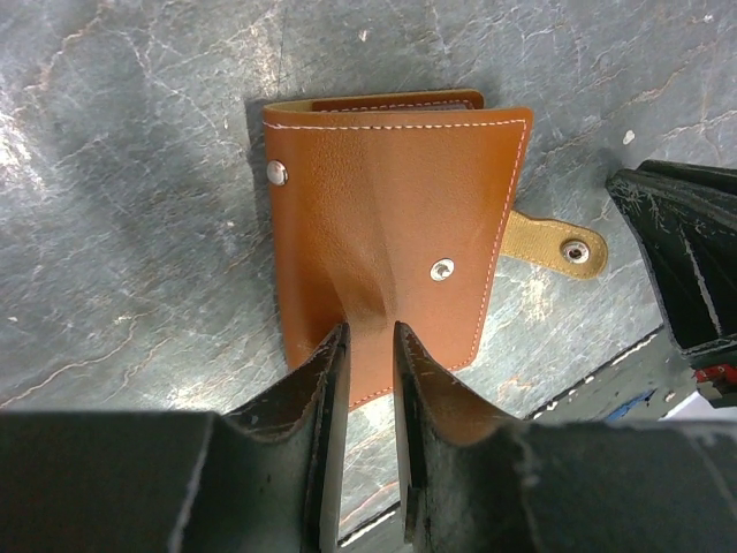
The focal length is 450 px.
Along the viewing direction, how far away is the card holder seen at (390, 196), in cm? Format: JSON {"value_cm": 12.9}
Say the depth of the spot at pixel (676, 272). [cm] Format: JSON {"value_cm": 18.2}
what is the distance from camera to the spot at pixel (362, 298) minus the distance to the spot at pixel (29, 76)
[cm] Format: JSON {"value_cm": 5.0}
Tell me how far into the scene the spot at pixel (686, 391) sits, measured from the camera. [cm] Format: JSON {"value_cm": 36.8}
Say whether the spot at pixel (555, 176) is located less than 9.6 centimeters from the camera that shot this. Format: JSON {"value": false}
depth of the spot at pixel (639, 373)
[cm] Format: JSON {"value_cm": 31.5}
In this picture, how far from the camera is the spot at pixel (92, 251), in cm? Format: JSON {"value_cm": 11.4}
